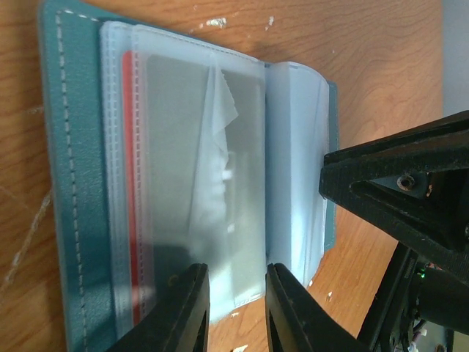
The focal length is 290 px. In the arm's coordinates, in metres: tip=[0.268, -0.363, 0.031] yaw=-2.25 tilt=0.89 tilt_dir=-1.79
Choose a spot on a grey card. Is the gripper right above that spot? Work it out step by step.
Grey card: pixel (220, 183)
Going straight down, the gripper lands at: (215, 273)
Offset right in the picture ≈ 0.003 m
Offset up in the picture ≈ 0.032 m
Picture right, in the arm's axes = (cos(yaw), sin(yaw)) = (cos(-2.25), sin(-2.25)) = (-0.628, -0.778)
Picture up, in the arm's axes = (-sin(yaw), cos(yaw)) = (0.778, -0.628)
Move = offset right × picture right + offset up × picture up = 0.003 × (-0.628, -0.778) + 0.032 × (0.778, -0.628) = (0.023, -0.022) m
Target = tip + move = (0.268, -0.363) + (0.023, -0.022) = (0.291, -0.385) m
Length of the move = √(0.023² + (-0.022)²) = 0.032 m
Lined up (within 0.02 m)? 0.032 ≥ 0.02, so no
